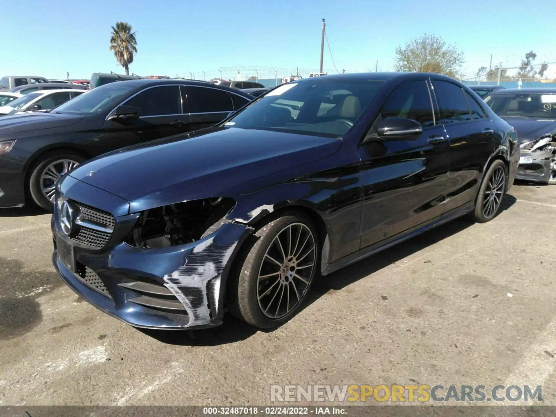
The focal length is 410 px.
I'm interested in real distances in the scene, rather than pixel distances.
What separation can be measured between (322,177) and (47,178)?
3.80 meters

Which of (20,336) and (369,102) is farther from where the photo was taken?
(369,102)

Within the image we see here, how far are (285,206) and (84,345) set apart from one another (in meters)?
1.49

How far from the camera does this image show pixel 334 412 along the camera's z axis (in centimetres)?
205

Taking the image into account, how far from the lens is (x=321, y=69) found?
29.0m

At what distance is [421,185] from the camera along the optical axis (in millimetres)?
3465

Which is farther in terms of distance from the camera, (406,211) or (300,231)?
(406,211)

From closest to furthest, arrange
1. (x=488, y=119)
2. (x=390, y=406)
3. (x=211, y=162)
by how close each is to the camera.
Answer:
(x=390, y=406) < (x=211, y=162) < (x=488, y=119)

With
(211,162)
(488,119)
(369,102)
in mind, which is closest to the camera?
(211,162)

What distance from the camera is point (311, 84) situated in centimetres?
382

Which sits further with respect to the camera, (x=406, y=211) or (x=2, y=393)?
(x=406, y=211)

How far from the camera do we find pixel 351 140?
2.94 m

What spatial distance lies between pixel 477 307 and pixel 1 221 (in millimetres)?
5089

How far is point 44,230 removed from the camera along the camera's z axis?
450cm

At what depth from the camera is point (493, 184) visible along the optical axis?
4.75 m

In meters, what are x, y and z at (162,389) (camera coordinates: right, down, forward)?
(-0.60, 0.95, 2.16)

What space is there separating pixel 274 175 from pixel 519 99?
7331 mm

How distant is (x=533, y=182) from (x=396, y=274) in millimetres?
5126

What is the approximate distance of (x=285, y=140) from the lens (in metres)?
2.89

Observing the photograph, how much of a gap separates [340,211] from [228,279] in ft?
3.00

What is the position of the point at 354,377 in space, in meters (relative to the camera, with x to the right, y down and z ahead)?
(0.42, 0.93, 2.27)

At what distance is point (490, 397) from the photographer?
2135 millimetres

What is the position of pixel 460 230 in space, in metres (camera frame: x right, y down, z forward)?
(2.06, 0.25, 4.66)
